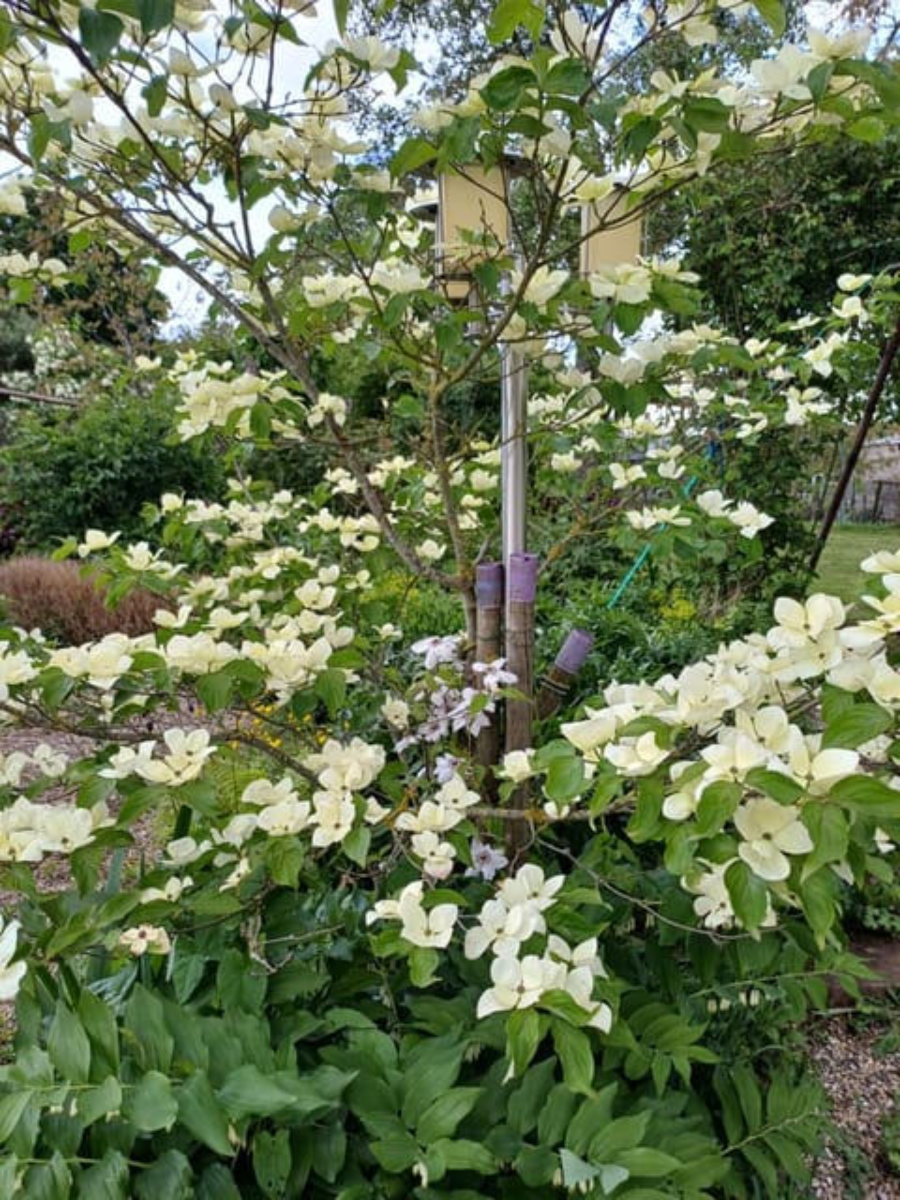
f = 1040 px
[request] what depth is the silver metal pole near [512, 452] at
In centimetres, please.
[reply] 191.5 centimetres
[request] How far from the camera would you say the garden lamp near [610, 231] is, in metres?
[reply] 2.057 metres
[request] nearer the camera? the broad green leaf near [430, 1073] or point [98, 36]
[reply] Point [98, 36]
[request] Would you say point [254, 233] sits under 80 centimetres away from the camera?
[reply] No
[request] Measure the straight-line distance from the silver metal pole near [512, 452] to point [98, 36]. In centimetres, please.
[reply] 95.1 centimetres
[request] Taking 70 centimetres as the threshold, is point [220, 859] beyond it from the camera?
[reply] Yes
